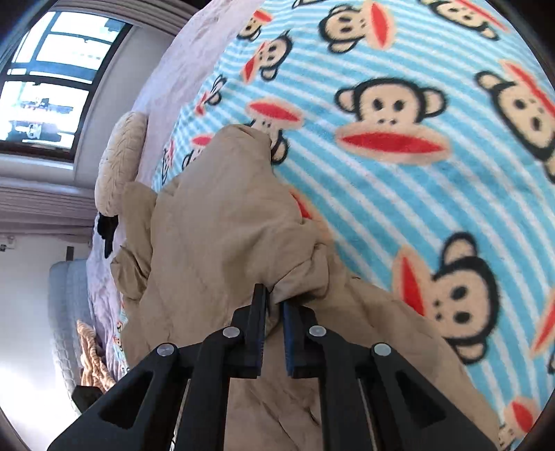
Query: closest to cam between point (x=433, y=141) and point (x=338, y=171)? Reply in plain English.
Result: Point (x=433, y=141) and point (x=338, y=171) differ in depth, and the closer of them is point (x=433, y=141).
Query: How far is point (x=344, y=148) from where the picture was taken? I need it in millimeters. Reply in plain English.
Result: Point (x=344, y=148) sits 127 mm from the camera.
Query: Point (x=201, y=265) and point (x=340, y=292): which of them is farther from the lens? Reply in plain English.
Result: Ranking point (x=201, y=265) and point (x=340, y=292) by depth, the farther comes out as point (x=201, y=265).
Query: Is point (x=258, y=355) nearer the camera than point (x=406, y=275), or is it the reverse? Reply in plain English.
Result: For point (x=258, y=355) versus point (x=406, y=275), closer to the camera is point (x=258, y=355).
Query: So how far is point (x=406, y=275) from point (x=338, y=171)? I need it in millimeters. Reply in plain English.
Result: As the crow flies, point (x=406, y=275) to point (x=338, y=171) is 79 mm.
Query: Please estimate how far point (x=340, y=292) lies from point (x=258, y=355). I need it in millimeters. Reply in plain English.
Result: The segment joining point (x=340, y=292) and point (x=258, y=355) has a length of 62 mm.
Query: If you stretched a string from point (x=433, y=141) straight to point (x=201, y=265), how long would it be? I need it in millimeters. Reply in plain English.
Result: A string stretched from point (x=433, y=141) to point (x=201, y=265) would measure 190 mm.
